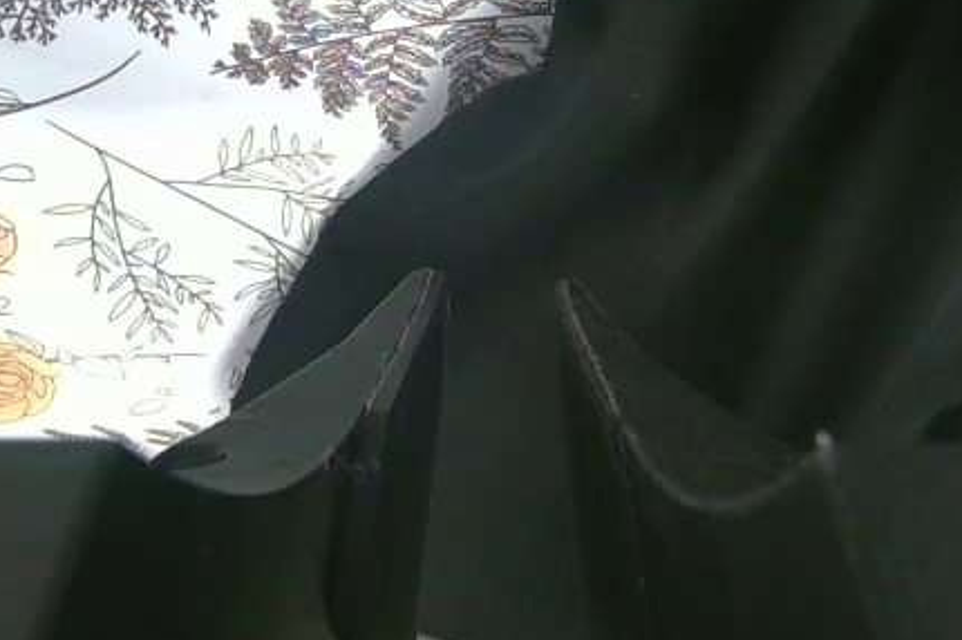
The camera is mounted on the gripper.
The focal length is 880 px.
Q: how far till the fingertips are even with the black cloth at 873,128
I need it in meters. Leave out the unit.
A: 0.067
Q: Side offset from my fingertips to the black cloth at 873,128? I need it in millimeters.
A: right: 92
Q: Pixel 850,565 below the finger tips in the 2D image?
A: yes
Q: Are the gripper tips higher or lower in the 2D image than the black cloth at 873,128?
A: lower
